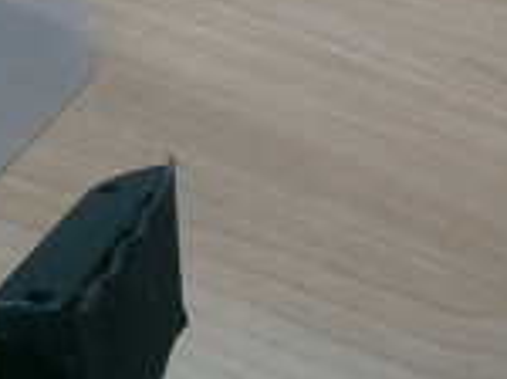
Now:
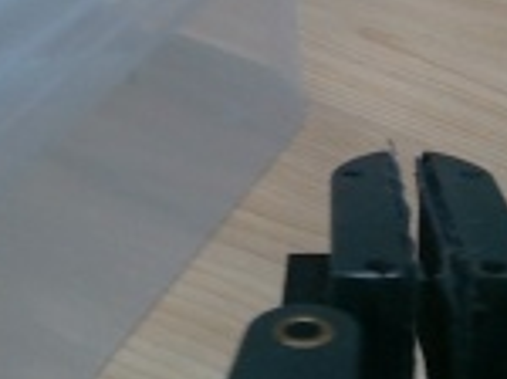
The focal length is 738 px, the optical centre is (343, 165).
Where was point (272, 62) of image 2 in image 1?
out of view
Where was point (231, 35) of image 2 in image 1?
out of view
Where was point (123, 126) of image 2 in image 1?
out of view
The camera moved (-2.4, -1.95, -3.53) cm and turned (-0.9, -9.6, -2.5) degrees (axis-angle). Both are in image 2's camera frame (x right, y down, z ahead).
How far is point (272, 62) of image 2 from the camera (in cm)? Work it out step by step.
Match in image 1: out of view, so can't triangulate
Depth ~ 24.6 cm
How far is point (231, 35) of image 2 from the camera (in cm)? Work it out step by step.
Match in image 1: out of view, so can't triangulate
Depth ~ 21.7 cm
